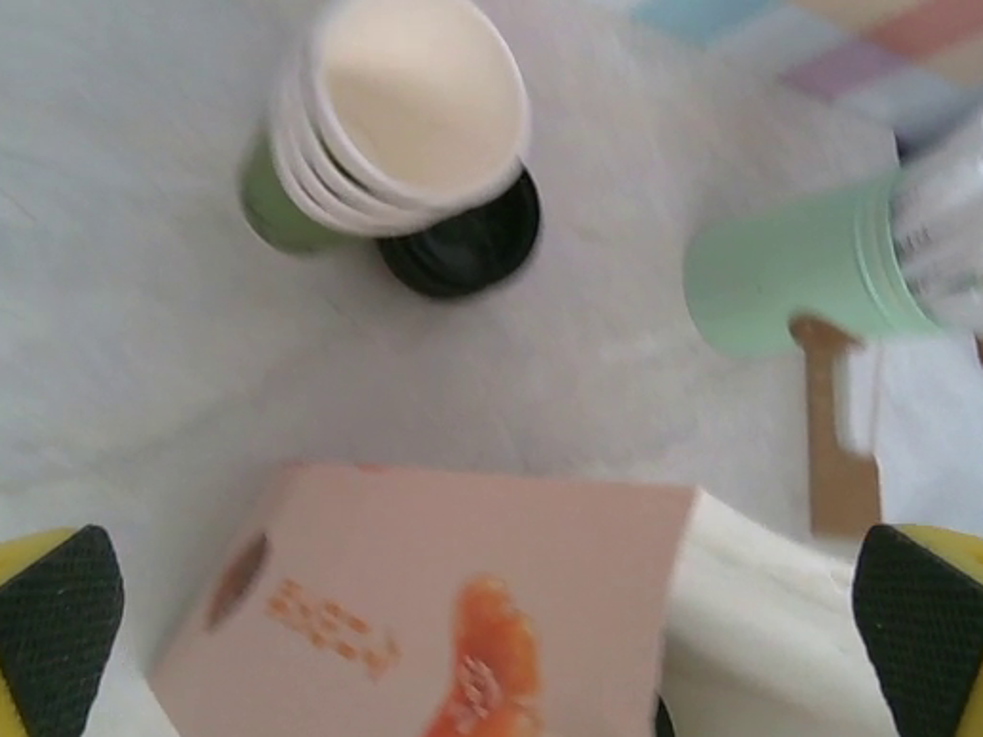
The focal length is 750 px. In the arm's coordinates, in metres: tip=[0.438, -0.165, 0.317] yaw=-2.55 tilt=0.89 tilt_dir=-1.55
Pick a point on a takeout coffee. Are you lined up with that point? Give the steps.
Takeout coffee: at (460, 237)
Going straight down, the gripper lands at: (114, 504)
Gap right in the image ≈ 0.157 m
Gap up in the image ≈ 0.143 m
Image right, in the arm's axes = (cos(yaw), sin(yaw)) = (cos(-2.55), sin(-2.55)) = (-0.830, -0.558)
Image up, in the arm's axes = (-sin(yaw), cos(yaw)) = (0.558, -0.830)
Move = gap right × image right + gap up × image up = 0.157 × (-0.830, -0.558) + 0.143 × (0.558, -0.830) = (-0.051, -0.206) m
Goal = tip + move = (0.438, -0.165) + (-0.051, -0.206) = (0.387, -0.371) m
Length of the move = √((-0.051)² + (-0.206)²) = 0.212 m
Lined up (within 0.02 m)? 0.212 ≥ 0.02, so no
